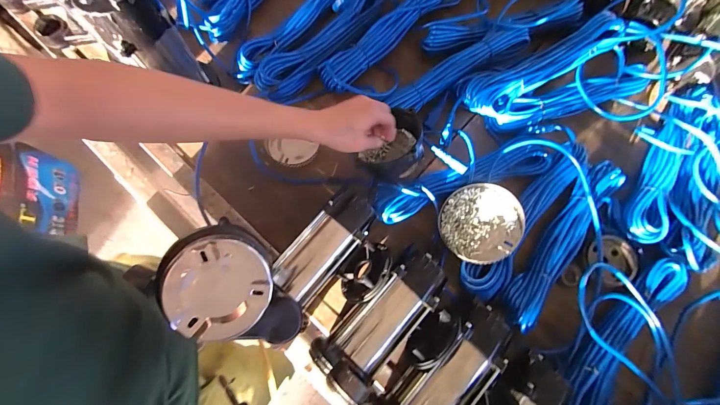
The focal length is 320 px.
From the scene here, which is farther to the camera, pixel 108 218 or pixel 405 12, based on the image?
pixel 108 218

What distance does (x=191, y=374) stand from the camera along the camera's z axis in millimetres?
442

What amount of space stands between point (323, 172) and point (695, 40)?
0.790 m

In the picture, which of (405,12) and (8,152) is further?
(8,152)

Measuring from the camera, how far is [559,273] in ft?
1.869

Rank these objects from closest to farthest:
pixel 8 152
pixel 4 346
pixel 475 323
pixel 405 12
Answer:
pixel 4 346
pixel 475 323
pixel 405 12
pixel 8 152

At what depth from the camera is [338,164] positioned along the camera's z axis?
2.049ft

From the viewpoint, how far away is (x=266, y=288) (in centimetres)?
34.0

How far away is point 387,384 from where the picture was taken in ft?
1.785

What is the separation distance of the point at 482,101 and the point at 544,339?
1.449 ft

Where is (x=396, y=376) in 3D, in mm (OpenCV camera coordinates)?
(62, 296, 547)

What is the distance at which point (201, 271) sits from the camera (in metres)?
0.322

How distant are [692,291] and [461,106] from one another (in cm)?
54.7

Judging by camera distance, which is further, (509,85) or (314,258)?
(509,85)

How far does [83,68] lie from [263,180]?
33.8 centimetres

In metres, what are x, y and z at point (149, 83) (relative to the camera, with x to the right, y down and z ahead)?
(-0.221, -0.125, 0.338)

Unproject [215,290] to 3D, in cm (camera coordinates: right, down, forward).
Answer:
(-14.7, 8.9, 32.7)

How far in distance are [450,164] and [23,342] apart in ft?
1.882

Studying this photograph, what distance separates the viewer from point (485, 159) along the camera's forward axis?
0.614m

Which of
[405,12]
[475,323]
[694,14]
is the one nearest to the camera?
[475,323]

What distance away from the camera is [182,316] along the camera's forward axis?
1.032ft

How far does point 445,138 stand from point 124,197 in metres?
1.492

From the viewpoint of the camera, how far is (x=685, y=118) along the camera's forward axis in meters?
0.659
